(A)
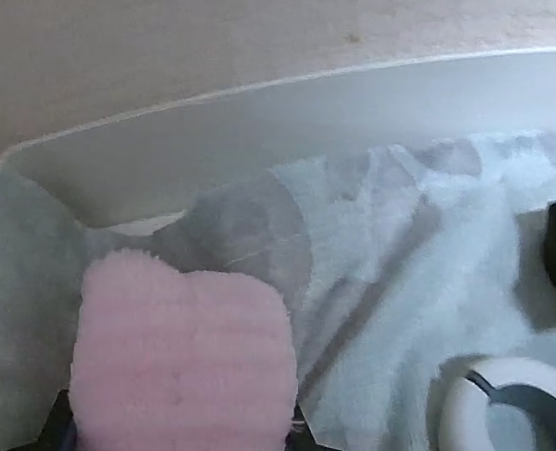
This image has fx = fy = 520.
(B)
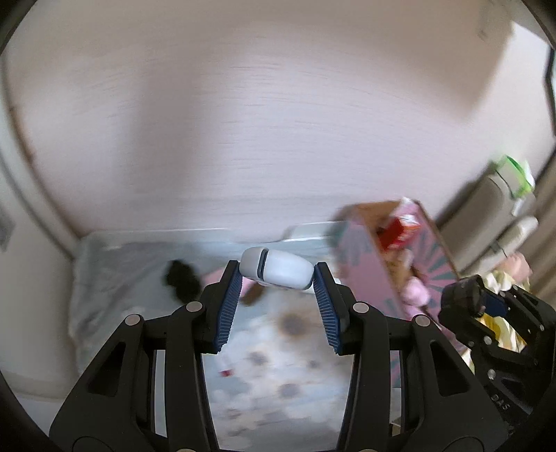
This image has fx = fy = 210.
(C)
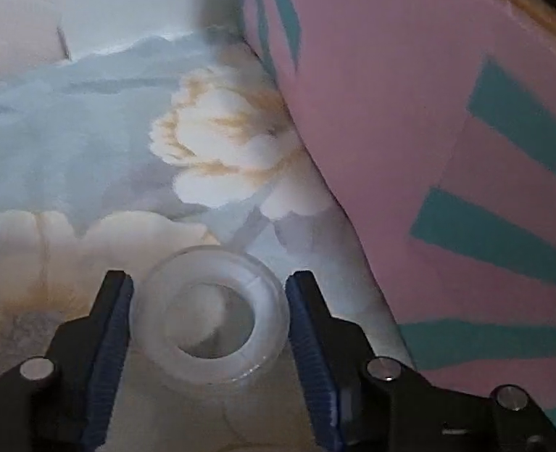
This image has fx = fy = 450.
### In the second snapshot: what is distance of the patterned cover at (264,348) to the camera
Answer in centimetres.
about 25.8 centimetres

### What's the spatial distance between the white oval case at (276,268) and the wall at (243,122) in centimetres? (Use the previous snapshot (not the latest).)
about 18.3 centimetres

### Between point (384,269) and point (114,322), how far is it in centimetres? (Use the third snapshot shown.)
about 9.5 centimetres

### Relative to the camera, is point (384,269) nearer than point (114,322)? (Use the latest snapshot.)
no

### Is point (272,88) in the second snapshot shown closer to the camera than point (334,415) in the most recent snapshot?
no

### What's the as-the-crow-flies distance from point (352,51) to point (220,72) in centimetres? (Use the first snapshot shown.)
about 4.3 centimetres

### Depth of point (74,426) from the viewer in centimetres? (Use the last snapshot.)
about 6.8 centimetres

